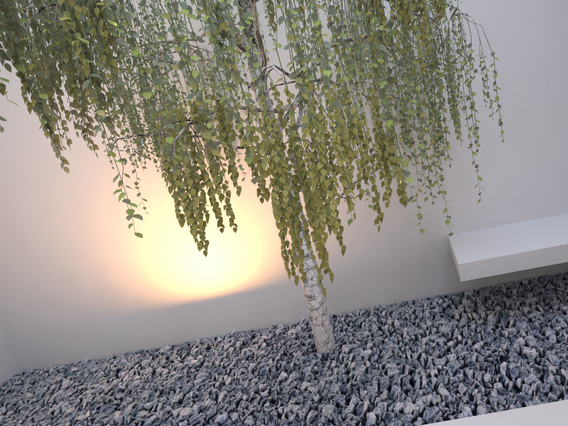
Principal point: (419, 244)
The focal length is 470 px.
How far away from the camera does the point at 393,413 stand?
2020 mm

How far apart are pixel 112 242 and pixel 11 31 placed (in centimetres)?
194

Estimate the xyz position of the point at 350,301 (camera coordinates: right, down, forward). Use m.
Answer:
(-0.45, 0.40, 3.29)

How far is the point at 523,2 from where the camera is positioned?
284cm

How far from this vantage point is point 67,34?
1506 millimetres

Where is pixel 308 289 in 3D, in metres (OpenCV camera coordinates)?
(-0.60, 0.25, 2.64)

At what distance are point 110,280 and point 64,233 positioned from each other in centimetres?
42

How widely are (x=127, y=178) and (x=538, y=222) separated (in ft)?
8.90

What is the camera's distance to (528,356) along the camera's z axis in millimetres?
2267

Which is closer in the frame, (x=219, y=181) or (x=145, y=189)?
(x=219, y=181)

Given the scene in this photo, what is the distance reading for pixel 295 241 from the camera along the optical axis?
1.68 meters

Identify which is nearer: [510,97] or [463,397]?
[463,397]

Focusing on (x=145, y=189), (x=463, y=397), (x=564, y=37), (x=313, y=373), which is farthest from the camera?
(x=145, y=189)

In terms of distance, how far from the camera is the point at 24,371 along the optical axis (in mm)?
3348

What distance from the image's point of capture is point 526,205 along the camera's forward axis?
3.14 m

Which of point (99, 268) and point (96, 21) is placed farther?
point (99, 268)

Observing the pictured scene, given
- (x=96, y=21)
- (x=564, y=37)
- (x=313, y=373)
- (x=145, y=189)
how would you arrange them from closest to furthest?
(x=96, y=21) → (x=313, y=373) → (x=564, y=37) → (x=145, y=189)

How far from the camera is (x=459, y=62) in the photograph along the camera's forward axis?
2.91 m

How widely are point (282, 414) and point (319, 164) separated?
1337 millimetres

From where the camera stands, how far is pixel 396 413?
2.02 meters

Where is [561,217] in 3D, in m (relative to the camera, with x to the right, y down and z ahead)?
(0.96, -0.18, 3.08)

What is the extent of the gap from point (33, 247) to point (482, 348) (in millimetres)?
3075

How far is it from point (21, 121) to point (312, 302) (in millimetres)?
2245
